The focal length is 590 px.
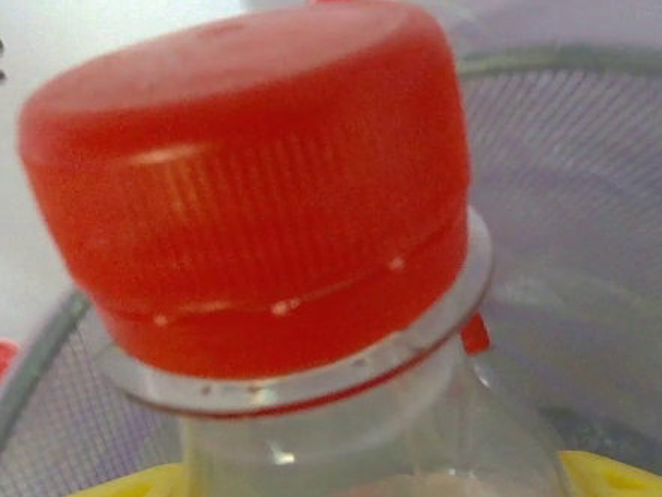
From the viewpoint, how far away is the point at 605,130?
0.163m

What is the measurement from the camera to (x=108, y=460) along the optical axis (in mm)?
194

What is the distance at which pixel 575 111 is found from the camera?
0.163 meters

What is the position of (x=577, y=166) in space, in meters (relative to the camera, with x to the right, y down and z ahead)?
(0.078, -0.026, 0.181)

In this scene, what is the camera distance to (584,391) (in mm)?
307

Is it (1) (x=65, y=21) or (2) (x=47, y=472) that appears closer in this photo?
(2) (x=47, y=472)

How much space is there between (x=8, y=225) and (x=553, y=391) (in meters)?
0.306

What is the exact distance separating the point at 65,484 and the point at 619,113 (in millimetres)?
196

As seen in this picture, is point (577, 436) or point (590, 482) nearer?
point (590, 482)

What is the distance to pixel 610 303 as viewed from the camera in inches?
9.04

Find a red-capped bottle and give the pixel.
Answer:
[255, 169]

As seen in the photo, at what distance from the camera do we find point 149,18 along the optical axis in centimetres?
24.0

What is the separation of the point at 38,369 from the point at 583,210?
18.2cm

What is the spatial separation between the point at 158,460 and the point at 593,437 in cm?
25.9

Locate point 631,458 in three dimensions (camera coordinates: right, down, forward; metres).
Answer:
(0.175, 0.123, 0.327)

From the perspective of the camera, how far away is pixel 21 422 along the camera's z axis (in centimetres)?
17.6

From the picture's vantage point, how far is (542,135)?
6.95 inches
